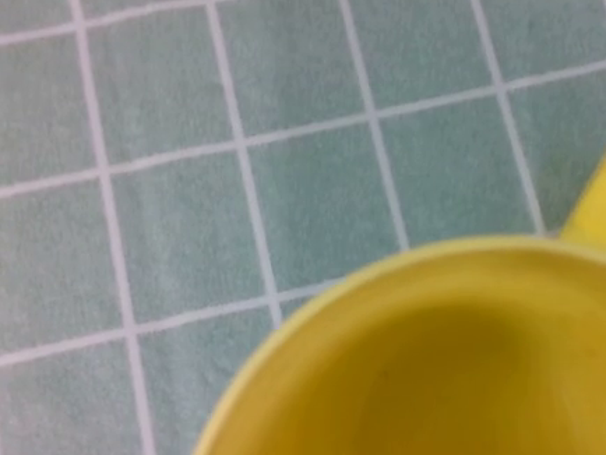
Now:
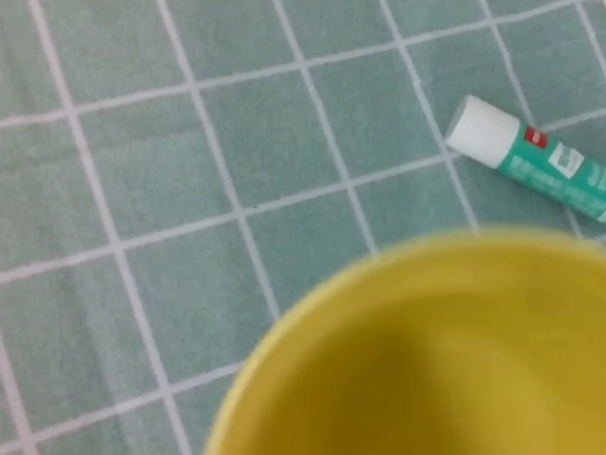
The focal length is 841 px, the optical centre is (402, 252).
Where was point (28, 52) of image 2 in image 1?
out of view
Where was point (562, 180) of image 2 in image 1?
out of view
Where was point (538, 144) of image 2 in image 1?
out of view
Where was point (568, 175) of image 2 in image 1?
out of view
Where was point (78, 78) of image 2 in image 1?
out of view
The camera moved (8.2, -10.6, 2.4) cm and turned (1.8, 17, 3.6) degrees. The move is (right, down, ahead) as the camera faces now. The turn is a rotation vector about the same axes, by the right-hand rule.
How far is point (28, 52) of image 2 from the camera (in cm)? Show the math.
Same point in image 1: out of view, so can't triangulate
Depth ≈ 33.2 cm
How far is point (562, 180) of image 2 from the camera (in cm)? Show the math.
Same point in image 1: out of view, so can't triangulate
Depth ≈ 36.9 cm
